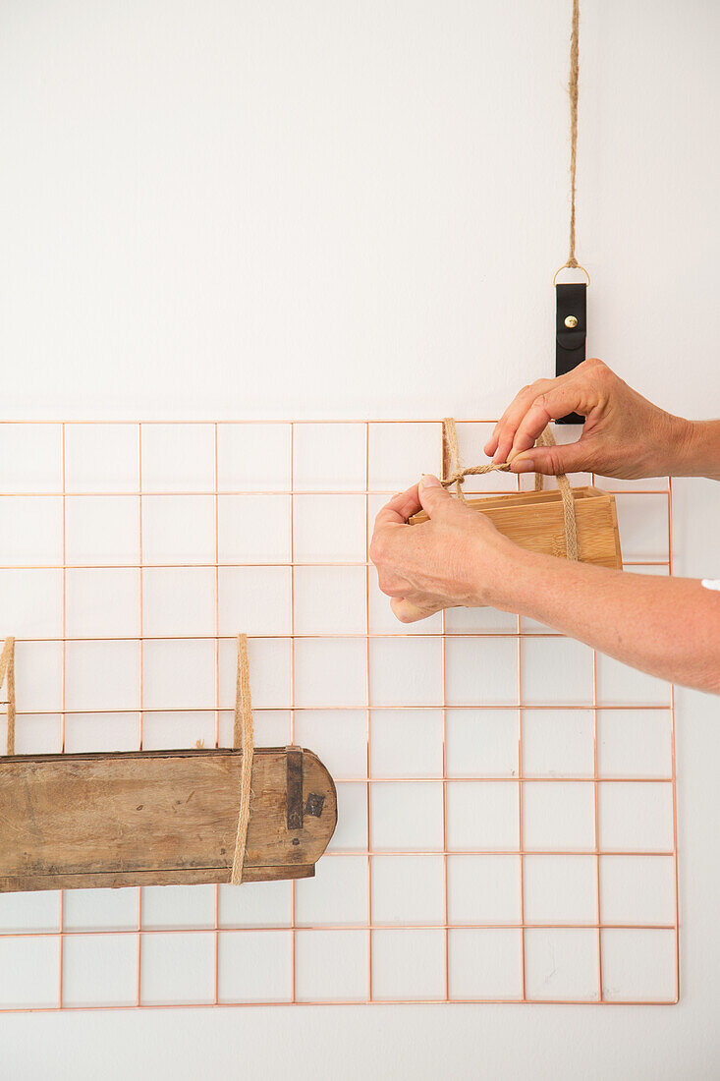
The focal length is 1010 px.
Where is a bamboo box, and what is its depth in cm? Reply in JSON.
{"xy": [548, 522], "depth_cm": 64.9}
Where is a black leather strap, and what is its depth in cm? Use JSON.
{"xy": [570, 334], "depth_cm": 73.6}
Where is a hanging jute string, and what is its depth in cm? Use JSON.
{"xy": [248, 754], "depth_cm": 69.6}
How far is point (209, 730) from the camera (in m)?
0.75
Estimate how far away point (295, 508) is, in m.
0.75
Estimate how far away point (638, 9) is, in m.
0.75
